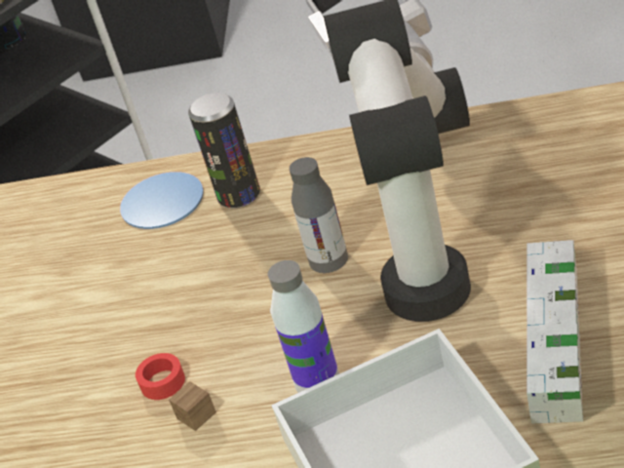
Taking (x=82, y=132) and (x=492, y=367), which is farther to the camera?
(x=82, y=132)

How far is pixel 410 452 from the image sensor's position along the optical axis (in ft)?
3.669

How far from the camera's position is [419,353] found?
45.94 inches

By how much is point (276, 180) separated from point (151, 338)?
0.273 m

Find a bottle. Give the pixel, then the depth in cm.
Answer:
(300,327), 113.7 cm

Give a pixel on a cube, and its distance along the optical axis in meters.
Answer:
(192, 406), 1.185 meters

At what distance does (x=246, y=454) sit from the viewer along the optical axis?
1162mm

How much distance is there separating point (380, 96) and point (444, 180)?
11.22 inches

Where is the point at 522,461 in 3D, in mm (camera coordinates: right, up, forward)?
(180, -195, 1062)

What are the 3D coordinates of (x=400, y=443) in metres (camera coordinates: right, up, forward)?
(0.080, -0.190, 1.129)

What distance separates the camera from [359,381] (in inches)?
45.54

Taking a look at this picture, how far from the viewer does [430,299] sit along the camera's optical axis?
1222 mm

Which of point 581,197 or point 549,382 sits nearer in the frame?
point 549,382

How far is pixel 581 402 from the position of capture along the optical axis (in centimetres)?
110.7

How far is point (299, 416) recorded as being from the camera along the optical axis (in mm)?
1152

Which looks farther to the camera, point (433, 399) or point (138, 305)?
point (138, 305)

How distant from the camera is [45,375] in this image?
1305mm

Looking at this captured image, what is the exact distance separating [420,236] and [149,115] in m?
1.910

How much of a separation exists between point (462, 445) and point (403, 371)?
97mm
